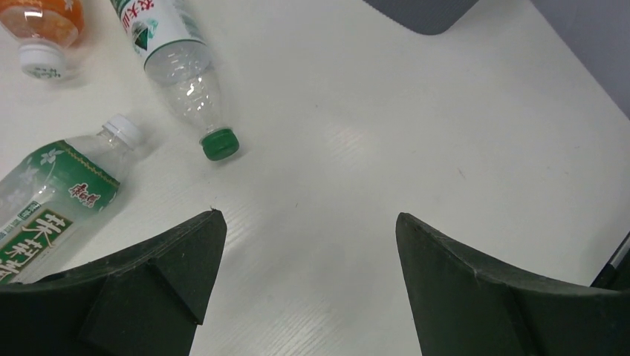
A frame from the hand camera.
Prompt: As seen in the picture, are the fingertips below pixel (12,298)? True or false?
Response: False.

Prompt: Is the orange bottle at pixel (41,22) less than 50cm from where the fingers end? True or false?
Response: True

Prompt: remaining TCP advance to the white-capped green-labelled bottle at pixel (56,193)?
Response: I'd say 0.057m.

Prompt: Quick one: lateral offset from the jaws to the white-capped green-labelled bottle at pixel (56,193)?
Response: From here, 0.188m left.

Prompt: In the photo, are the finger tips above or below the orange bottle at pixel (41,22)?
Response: The finger tips appear below the orange bottle at pixel (41,22) in the photo.

